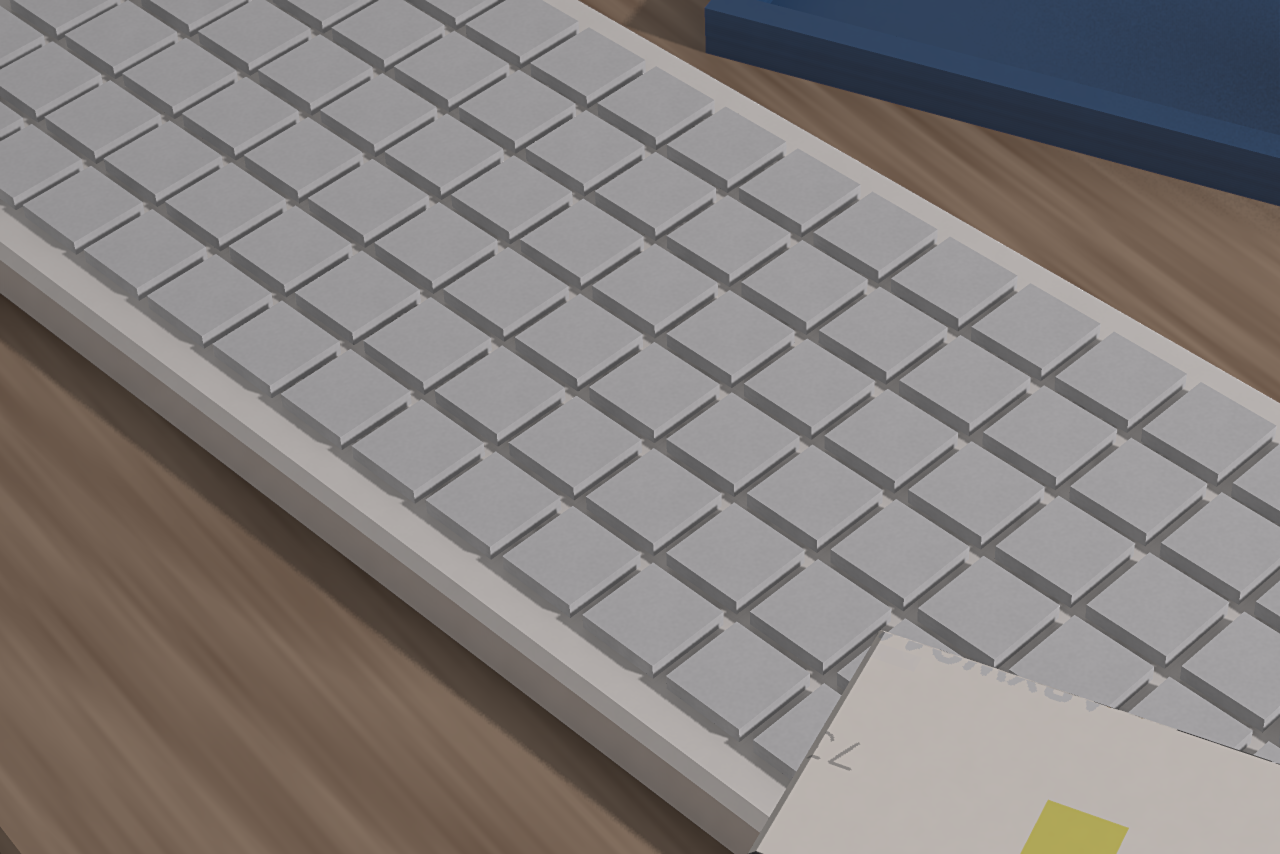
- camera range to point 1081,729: 26.3 centimeters
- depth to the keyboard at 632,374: 52.1 centimeters
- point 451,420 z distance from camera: 51.4 centimeters
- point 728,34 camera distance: 61.0 centimeters
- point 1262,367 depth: 54.1 centimeters
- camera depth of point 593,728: 47.6 centimeters
